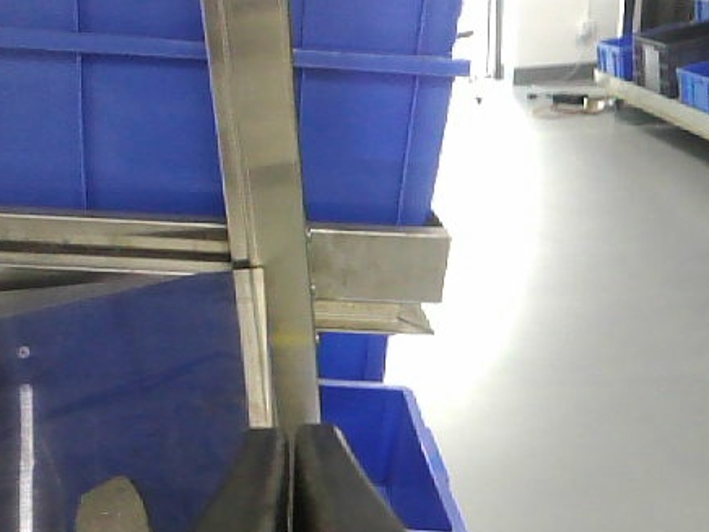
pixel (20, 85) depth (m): 0.68
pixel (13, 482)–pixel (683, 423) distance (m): 2.00
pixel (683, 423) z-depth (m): 2.11
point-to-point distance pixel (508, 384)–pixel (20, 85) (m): 1.85
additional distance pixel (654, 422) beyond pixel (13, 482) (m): 1.72
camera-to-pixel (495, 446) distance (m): 2.02
